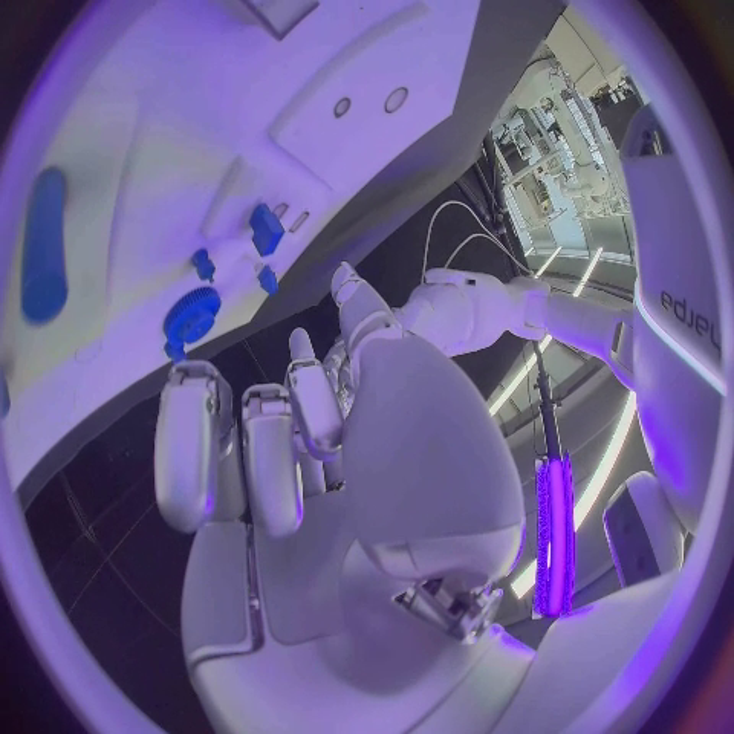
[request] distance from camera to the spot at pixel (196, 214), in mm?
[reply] about 88 millimetres
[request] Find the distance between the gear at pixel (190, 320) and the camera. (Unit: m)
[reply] about 0.145 metres
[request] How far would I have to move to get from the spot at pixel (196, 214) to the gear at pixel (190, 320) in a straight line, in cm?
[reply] about 8.8 centimetres
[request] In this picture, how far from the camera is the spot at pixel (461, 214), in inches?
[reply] about 22.0 inches
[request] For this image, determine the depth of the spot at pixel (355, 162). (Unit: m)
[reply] about 0.157 metres
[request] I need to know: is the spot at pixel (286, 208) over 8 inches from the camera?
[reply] no
